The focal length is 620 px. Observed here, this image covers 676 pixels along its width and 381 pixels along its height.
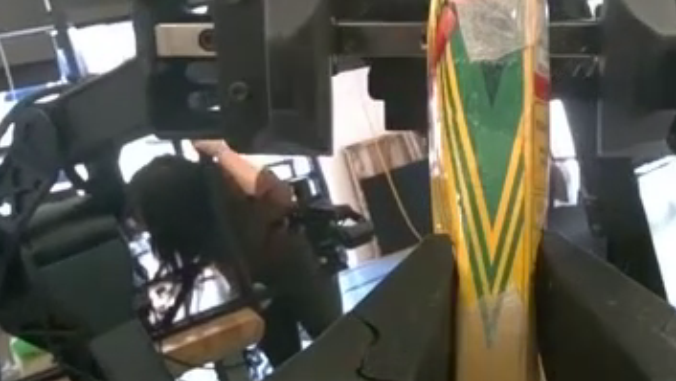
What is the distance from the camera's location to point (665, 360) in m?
0.059

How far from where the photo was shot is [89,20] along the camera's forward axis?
4.343 metres

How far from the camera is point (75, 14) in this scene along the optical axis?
432.3 cm

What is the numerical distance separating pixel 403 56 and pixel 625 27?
2.75 inches

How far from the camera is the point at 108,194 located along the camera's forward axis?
43.4cm

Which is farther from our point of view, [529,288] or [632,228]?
[632,228]

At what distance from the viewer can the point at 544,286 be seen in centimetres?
8.8

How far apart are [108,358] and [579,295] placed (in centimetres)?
38.2

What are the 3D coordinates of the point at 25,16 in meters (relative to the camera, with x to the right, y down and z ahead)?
(-1.953, -1.114, 4.217)

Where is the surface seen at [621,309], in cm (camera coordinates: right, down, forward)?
(3.4, 1.5, 7.2)

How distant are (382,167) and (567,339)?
4.637 m

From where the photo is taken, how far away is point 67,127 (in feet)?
1.211

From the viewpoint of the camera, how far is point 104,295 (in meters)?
0.420

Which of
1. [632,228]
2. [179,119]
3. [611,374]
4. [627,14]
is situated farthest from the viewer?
[632,228]

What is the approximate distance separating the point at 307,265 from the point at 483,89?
1716mm

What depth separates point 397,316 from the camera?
0.241 ft

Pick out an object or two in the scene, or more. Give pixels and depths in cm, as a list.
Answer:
- packet [483,146]: 9.1 cm

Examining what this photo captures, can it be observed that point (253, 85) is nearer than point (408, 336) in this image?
No
